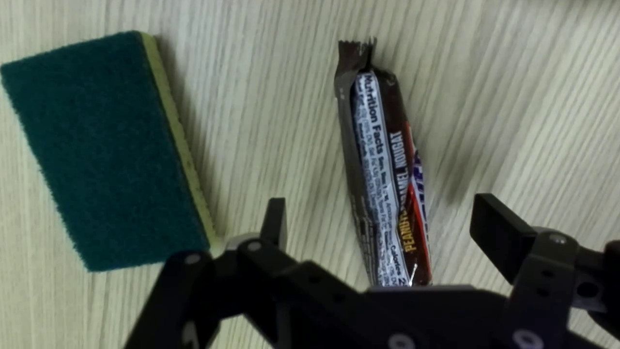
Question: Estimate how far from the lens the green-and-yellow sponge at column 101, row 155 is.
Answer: ~6.5 inches

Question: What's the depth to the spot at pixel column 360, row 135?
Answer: ~5.7 inches

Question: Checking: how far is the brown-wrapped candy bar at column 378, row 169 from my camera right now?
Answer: ~5.9 inches

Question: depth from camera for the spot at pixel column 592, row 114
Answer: ~6.4 inches

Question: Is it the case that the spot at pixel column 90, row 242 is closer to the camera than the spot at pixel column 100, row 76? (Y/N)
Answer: N

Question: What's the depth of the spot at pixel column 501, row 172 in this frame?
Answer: ~6.8 inches

